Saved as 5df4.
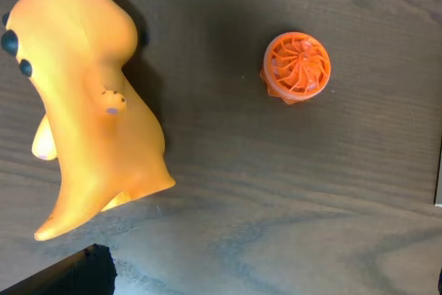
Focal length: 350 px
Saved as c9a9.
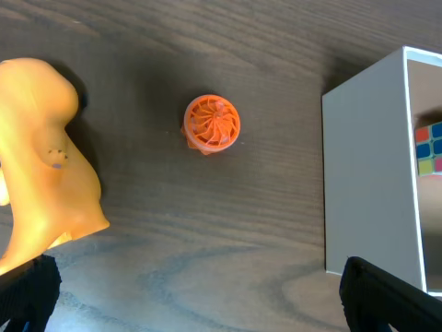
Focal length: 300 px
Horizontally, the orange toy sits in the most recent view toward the left.
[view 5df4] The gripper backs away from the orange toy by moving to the right.
